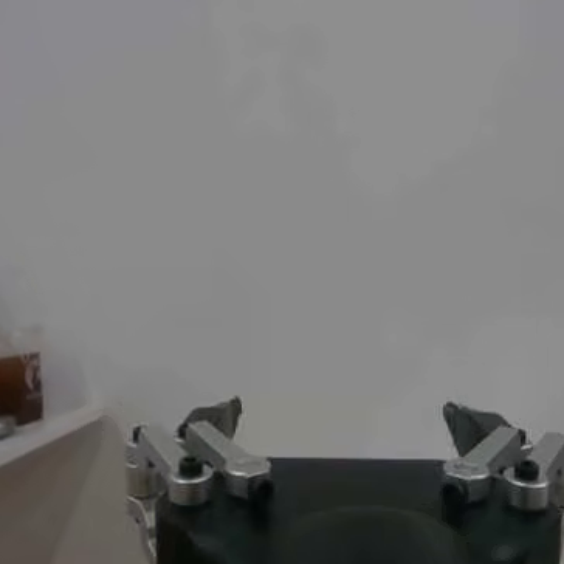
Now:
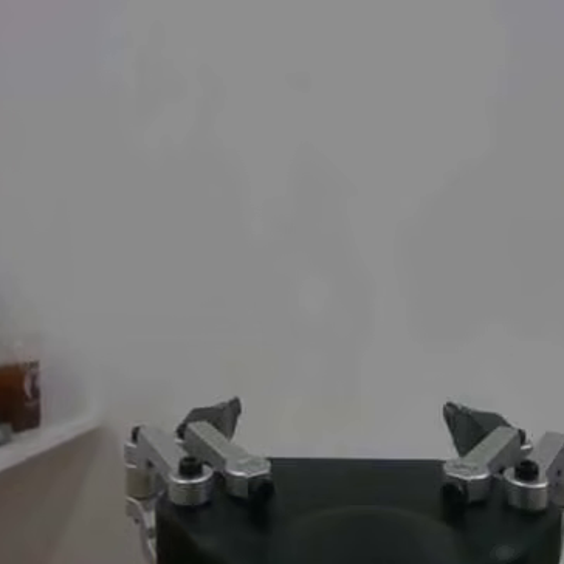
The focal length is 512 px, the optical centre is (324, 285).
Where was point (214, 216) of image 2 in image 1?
[213, 200]
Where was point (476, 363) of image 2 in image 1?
[482, 340]
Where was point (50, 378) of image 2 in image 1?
[51, 370]
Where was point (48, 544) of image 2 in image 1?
[55, 538]
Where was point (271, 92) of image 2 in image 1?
[268, 72]
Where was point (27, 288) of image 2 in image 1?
[24, 280]
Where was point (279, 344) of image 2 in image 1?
[283, 328]
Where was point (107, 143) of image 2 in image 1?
[101, 129]
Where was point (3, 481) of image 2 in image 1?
[6, 476]
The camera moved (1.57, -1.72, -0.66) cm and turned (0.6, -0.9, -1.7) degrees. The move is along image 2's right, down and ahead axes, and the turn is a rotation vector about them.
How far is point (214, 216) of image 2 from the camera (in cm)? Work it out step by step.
In image 1: (213, 200)
Lens distortion: small
With the camera's turn undone = (213, 200) rotated by (-0.6, 0.9, 1.7) degrees = (224, 203)
Disparity in y = 203 - 216 = -13 px
Pixels from centre = 203 - 285 = -82 px
Depth = (focal length * move down - pixels from centre * move ahead) / disparity = (512 * (-1.72) - (-82) * (-0.66)) / (-13) = (-880.64 - 54.12) / (-13) = -934.76 / (-13) = 71.9 cm
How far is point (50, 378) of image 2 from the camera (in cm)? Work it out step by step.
In image 1: (51, 370)
Lens distortion: small
With the camera's turn undone = (51, 370) rotated by (-0.6, 0.9, 1.7) degrees = (58, 367)
Disparity in y = 367 - 378 = -11 px
Pixels from centre = 367 - 285 = 82 px
Depth = (focal length * move down - pixels from centre * move ahead) / disparity = (512 * (-1.72) - 82 * (-0.66)) / (-11) = (-880.64 - (-54.12)) / (-11) = -826.52 / (-11) = 75.1 cm
